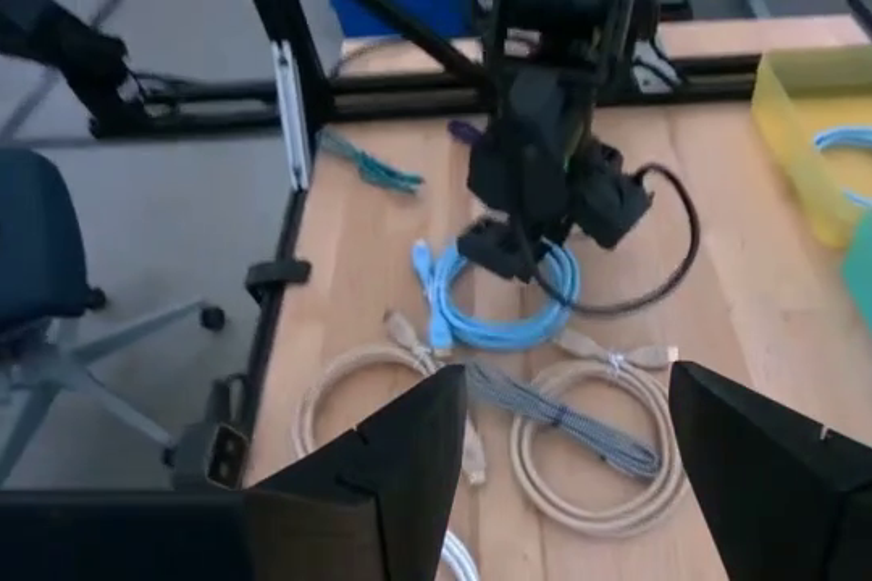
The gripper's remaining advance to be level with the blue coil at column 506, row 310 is 0.36 meters.
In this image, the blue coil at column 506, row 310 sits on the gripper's left.
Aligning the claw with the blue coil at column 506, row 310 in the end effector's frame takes 0.02 meters to the left and 0.13 meters down.
